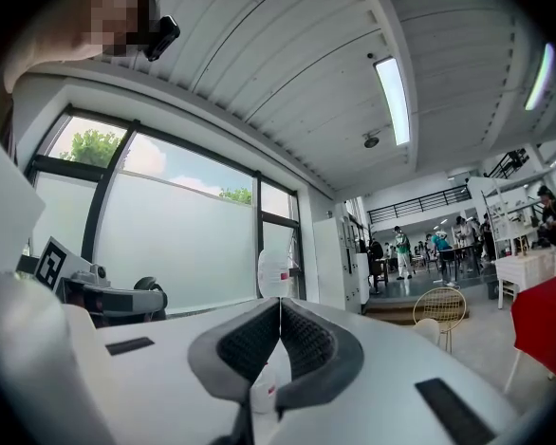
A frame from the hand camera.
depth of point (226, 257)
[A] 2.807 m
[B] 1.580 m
[B]
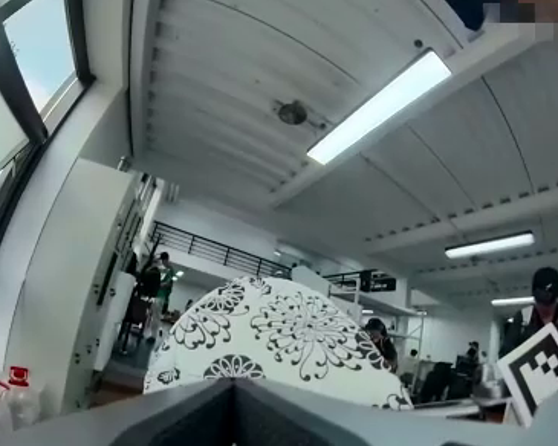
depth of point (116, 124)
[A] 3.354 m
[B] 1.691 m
[B]
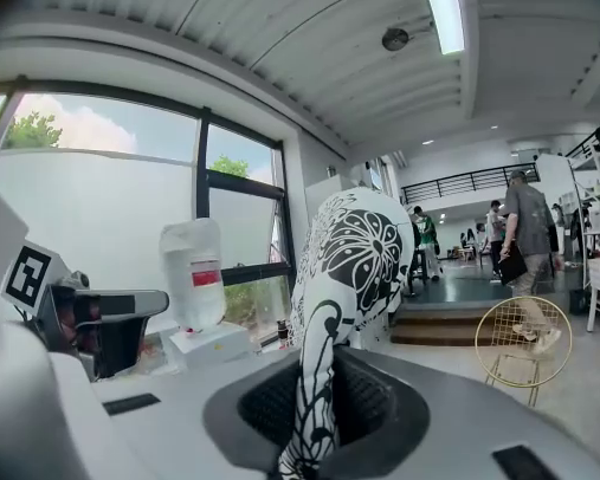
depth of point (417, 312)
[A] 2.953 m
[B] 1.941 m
[B]
